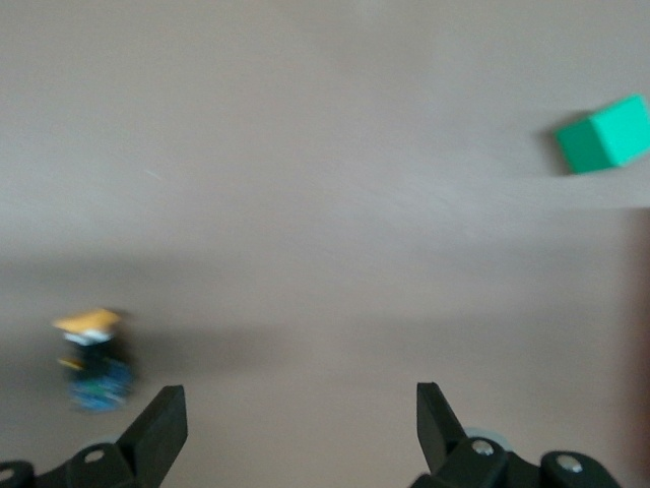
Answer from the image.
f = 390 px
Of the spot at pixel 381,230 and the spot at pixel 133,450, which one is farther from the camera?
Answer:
spot at pixel 381,230
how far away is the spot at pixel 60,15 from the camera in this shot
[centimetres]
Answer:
32.8
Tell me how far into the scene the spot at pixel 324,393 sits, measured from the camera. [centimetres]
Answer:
37.0
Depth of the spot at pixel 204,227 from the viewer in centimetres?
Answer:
35.0
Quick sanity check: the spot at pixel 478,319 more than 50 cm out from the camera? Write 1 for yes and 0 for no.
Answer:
0
